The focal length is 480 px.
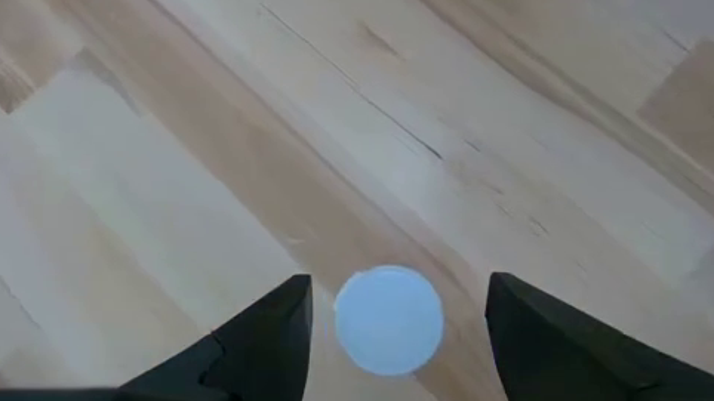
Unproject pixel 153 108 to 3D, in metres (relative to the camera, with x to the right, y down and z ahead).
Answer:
(-0.085, -0.038, 0.200)

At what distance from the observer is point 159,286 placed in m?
0.181

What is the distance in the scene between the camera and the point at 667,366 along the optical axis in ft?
0.209

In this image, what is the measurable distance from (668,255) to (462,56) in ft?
0.355

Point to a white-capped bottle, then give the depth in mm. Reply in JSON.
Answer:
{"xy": [387, 320], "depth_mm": 113}

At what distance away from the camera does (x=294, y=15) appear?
206 millimetres

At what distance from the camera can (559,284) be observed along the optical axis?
0.172m

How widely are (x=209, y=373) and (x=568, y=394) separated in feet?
0.171

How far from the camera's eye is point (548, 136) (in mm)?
186

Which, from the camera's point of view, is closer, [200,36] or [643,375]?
[643,375]

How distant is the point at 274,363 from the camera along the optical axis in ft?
0.233

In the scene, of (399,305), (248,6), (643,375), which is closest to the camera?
(643,375)

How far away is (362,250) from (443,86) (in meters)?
0.074

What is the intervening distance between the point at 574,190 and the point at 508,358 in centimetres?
10.9

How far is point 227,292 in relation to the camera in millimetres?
179

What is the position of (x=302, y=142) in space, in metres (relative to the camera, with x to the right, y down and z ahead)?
(-0.021, -0.023, 0.192)

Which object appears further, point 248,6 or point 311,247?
point 248,6

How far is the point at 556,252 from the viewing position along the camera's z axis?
175mm
